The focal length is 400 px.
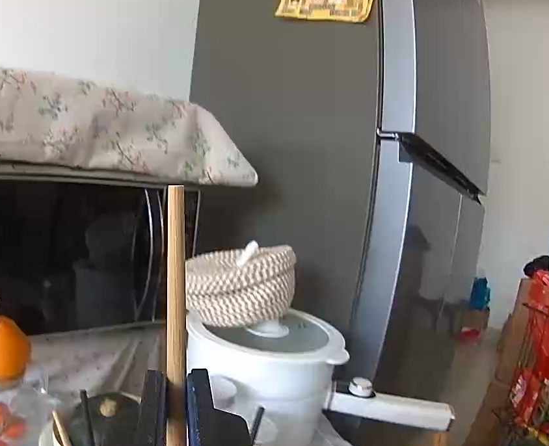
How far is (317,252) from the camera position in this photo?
78.1 centimetres

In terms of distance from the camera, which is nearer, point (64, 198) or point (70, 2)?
point (64, 198)

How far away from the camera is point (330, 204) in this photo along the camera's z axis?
0.77m

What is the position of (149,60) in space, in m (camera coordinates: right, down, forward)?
(-0.307, -0.444, 0.972)

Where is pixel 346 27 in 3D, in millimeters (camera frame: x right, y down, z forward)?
(164, -395, 738)

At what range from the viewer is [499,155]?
2.69m

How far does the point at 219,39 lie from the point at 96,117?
57.6cm

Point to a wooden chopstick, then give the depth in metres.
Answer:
(175, 296), 0.132 metres

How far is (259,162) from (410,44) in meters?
0.42

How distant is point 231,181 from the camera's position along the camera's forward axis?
709mm

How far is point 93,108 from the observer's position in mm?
518

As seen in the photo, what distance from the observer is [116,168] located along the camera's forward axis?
570 millimetres

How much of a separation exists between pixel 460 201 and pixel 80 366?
0.99 metres

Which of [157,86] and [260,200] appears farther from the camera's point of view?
[157,86]

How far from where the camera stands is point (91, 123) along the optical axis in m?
0.52

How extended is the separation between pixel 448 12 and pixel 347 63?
373 mm

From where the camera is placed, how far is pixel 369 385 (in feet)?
1.83

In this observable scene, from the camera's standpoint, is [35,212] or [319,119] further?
[319,119]
